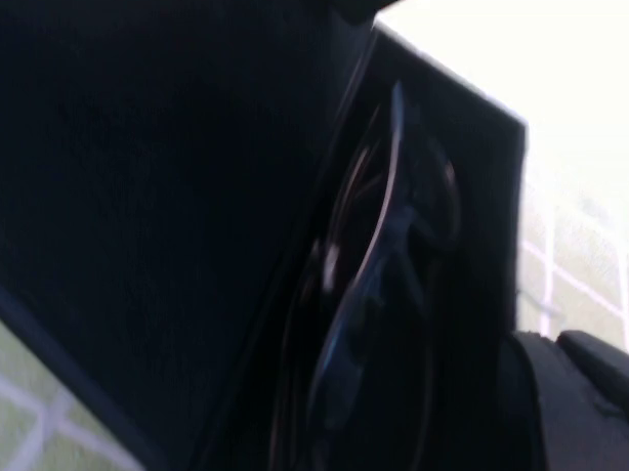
Question: Tell me how far into the scene point <48, 429> sits, measured from the camera.
Answer: About 12.2 centimetres

Question: What's the depth of point <506, 414> in this frame?
Answer: About 10.6 centimetres

Question: 30 centimetres — is point <544, 319> closer than that to the camera? (Y/N)
Answer: Y

Question: Please verify whether the lens is less than 10 centimetres from point <526, 207>. (Y/N)
Answer: N

Question: How far away does point <572, 302> sit from the point where this was shot?
Answer: About 23.2 centimetres

Question: Measure how far point <506, 414> and point <465, 9> are from each other.
Answer: About 31.2 centimetres

Question: Does the camera see point <558, 262> at a greater distance than point <465, 9>? (Y/N)
Answer: N

Question: Roughly how far is point <572, 302> from point <544, 319> in the actual scene?
Answer: About 2.1 centimetres

